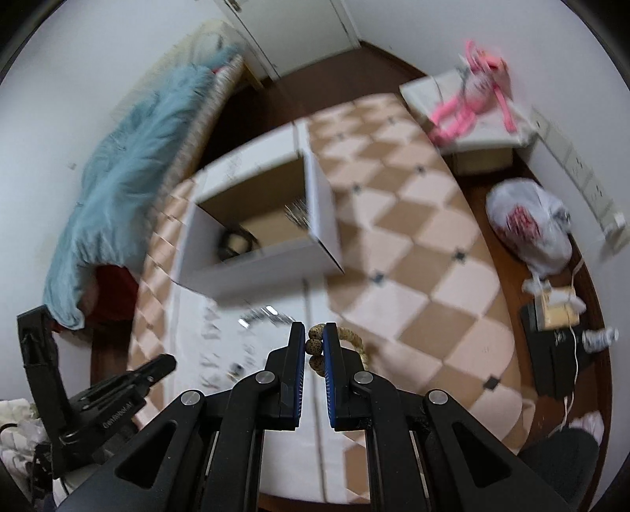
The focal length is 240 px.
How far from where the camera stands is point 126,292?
1.902 ft

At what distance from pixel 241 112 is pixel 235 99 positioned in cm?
49.2

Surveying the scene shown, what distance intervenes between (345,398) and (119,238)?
23.25 inches

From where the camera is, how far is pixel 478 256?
0.628 feet

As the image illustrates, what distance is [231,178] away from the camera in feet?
1.351

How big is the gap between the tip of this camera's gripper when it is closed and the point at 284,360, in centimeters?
4.4

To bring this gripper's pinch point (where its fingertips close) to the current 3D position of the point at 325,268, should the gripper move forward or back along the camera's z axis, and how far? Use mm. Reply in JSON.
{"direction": "forward", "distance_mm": 106}

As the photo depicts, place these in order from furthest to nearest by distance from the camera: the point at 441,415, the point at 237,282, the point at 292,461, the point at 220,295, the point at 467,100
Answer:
the point at 467,100, the point at 220,295, the point at 237,282, the point at 292,461, the point at 441,415

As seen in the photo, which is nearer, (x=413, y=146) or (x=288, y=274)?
(x=288, y=274)

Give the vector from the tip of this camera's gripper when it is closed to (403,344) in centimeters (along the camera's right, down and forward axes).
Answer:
(7.7, 3.0, 6.5)

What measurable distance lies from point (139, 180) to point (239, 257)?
0.492 meters

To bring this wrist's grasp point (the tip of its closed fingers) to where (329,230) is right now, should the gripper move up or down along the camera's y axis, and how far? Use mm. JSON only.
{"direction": "up", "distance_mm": 72}

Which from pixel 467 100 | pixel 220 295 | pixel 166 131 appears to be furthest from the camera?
pixel 166 131

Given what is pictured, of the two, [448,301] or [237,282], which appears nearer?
[448,301]

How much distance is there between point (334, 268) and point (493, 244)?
0.606m

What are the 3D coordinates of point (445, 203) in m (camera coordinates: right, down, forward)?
(0.142, -0.069, 0.226)

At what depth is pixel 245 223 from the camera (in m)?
0.336

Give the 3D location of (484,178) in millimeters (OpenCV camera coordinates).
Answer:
(583, -304, 637)

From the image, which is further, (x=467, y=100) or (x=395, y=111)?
(x=467, y=100)

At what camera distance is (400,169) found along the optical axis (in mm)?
268

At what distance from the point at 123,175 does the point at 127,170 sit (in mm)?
25

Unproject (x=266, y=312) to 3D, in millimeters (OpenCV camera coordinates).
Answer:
(-52, 50, 264)

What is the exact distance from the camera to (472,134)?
1.695 ft

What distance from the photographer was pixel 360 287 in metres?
0.232

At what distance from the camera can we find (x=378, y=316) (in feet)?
0.700

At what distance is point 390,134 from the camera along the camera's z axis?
30.0 cm

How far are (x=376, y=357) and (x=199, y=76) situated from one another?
57.98 inches
